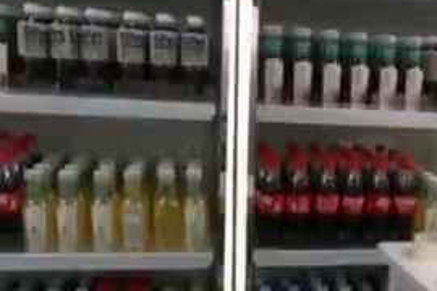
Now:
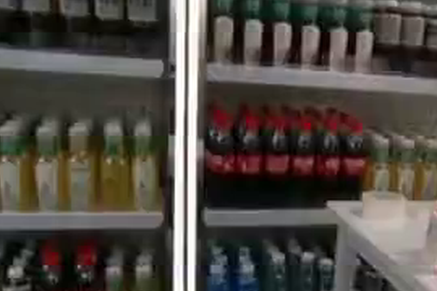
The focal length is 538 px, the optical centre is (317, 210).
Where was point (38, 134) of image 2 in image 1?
[94, 177]
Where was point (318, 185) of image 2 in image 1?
[368, 224]
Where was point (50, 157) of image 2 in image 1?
[106, 199]
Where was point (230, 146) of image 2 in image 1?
[279, 186]
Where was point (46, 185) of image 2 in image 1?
[101, 226]
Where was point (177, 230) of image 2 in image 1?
[226, 270]
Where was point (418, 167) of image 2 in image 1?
out of view
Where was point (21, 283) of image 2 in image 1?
out of view
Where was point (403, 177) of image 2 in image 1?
out of view
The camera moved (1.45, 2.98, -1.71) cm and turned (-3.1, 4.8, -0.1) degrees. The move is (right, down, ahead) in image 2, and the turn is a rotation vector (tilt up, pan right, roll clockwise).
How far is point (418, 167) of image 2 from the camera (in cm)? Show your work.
In image 1: out of view, so can't triangulate
Estimated depth ≈ 149.6 cm
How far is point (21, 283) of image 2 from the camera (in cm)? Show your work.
In image 1: out of view, so can't triangulate
Estimated depth ≈ 126.2 cm
